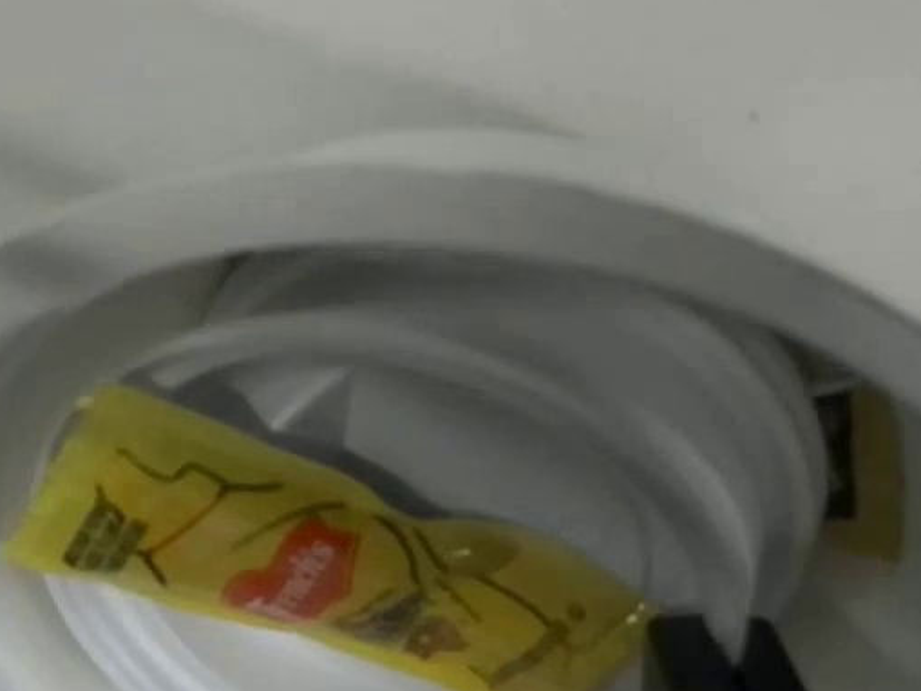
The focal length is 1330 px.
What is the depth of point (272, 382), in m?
0.169
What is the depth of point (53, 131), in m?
0.171
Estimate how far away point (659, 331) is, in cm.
16.2
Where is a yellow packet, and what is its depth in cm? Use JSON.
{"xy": [346, 554], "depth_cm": 16.9}
